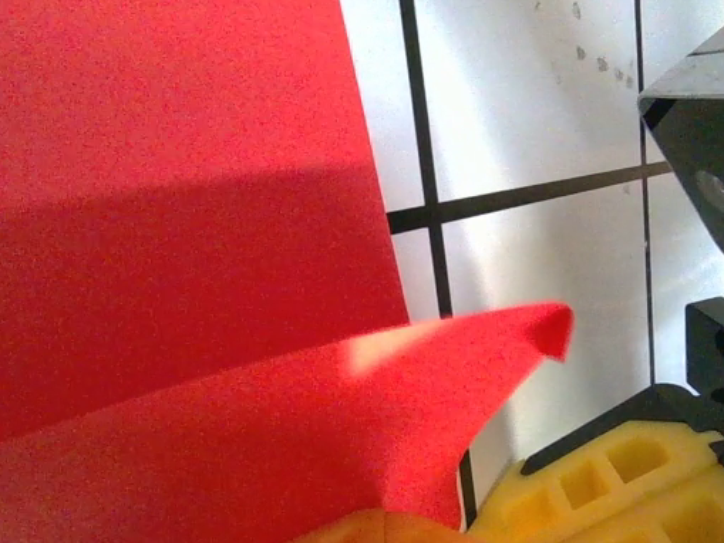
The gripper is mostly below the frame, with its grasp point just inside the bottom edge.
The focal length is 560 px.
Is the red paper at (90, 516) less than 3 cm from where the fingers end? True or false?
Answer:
false
